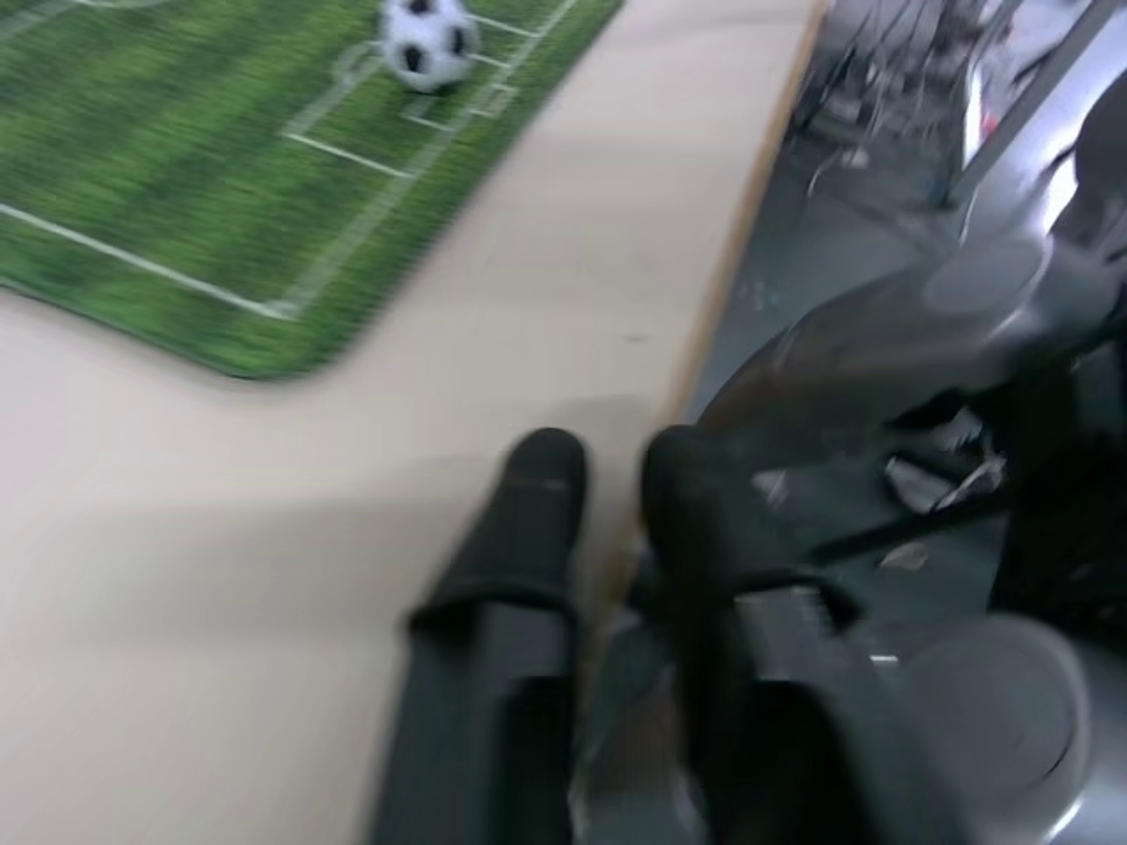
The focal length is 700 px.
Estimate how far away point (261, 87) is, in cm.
16.5
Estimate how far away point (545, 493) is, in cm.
9.0
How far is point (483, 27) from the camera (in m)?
0.196
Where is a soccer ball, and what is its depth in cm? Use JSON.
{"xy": [428, 36], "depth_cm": 16.2}
